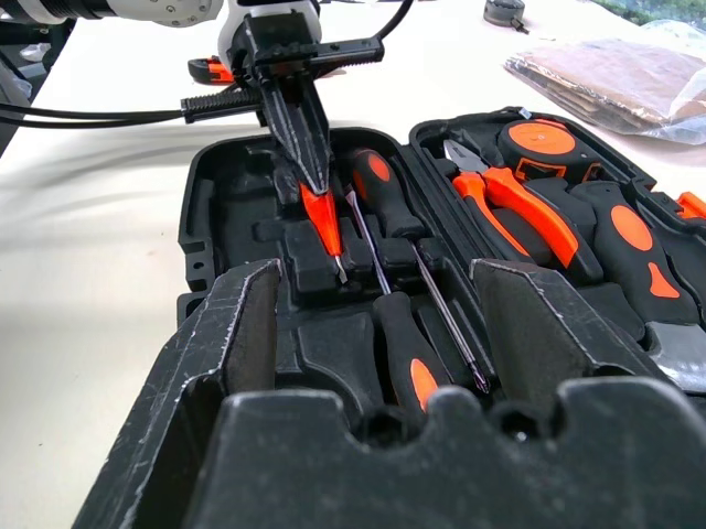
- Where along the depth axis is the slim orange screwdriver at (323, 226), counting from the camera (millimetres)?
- It's about 233 mm away.
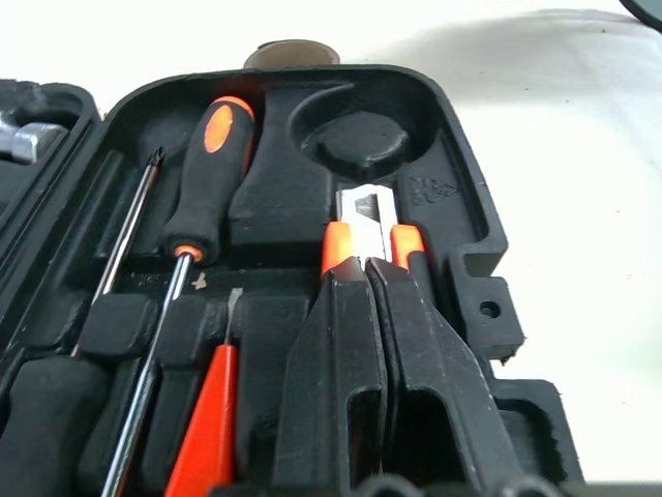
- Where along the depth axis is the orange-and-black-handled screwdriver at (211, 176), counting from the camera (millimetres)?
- It's about 142 mm away.
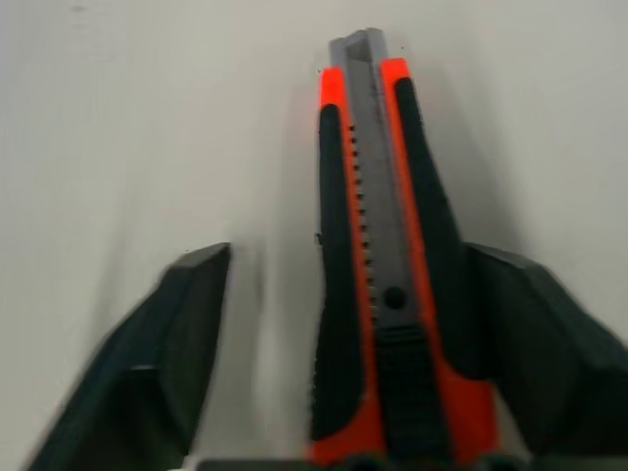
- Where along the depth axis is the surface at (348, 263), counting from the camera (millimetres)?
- It's about 87 mm away.
